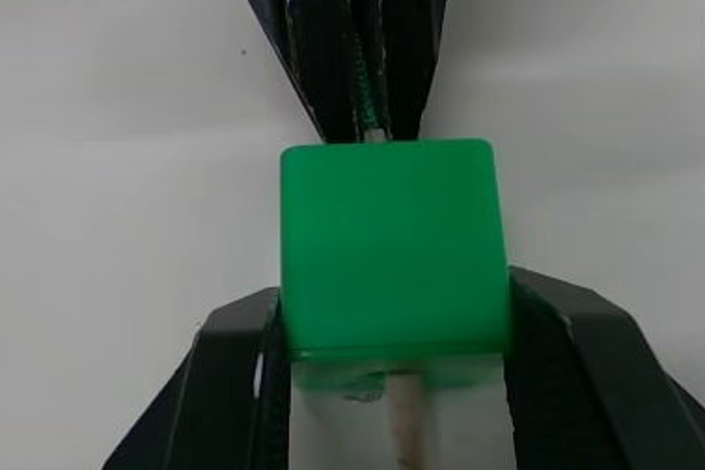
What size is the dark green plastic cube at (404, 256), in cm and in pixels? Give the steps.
Real span ≈ 2.6 cm
Opposite edges: (282, 262), (504, 252)
Apparent span = √((504 − 282)² + (262 − 252)²) = 222 px
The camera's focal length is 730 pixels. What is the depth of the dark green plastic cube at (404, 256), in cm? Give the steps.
Depth = focal length × real span ÷ apparent span = 730 × 2.6 ÷ 222 = 8.5 cm
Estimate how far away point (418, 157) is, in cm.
8.9
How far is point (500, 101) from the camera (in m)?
0.11
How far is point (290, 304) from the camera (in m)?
0.08
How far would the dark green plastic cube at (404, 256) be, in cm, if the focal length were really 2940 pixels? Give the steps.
Depth = focal length × real span ÷ apparent span = 2940 × 2.6 ÷ 222 = 34.4 cm
